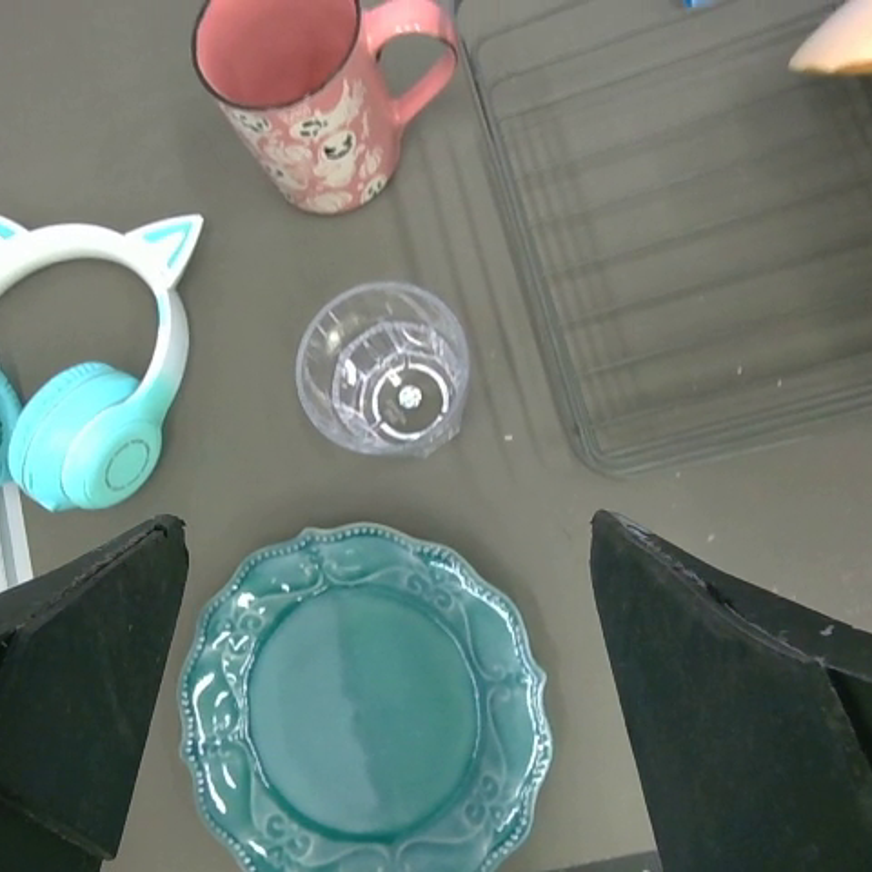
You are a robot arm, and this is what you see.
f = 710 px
The separation between the fingertips and the teal cat-ear headphones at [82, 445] measures 11 inches.
The lateral shift required before the jaws line up with the pink mug is 2 inches to the left.
The dish rack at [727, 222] lies roughly 14 inches from the fingertips.
Along the tool axis, the teal scalloped plate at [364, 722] sits beyond the tool tip by 2 inches.
